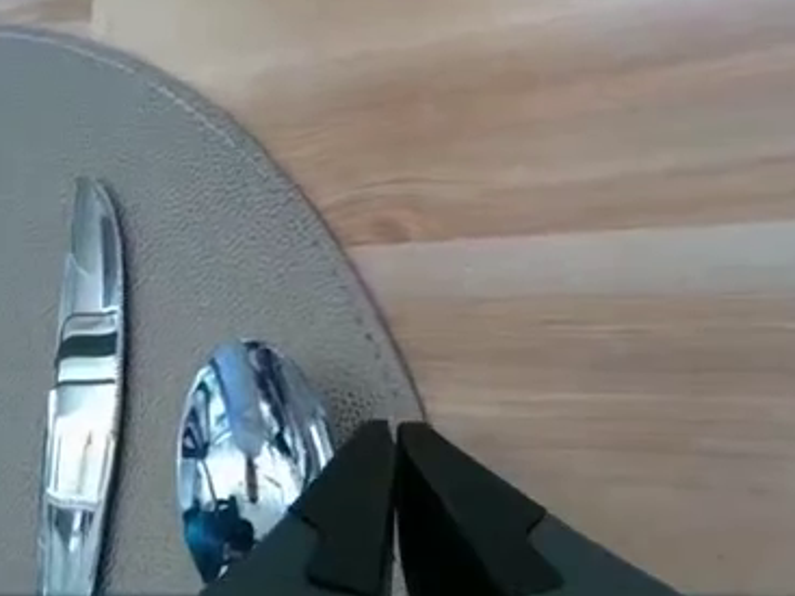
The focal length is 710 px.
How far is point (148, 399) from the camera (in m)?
0.153
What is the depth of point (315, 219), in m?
0.145
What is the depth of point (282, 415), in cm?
11.8
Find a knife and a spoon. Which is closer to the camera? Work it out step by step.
Knife: pixel (83, 399), depth ≈ 15.6 cm
Spoon: pixel (256, 436), depth ≈ 11.7 cm
Compare the depths: 11.7 < 15.6
Closer to the camera: spoon
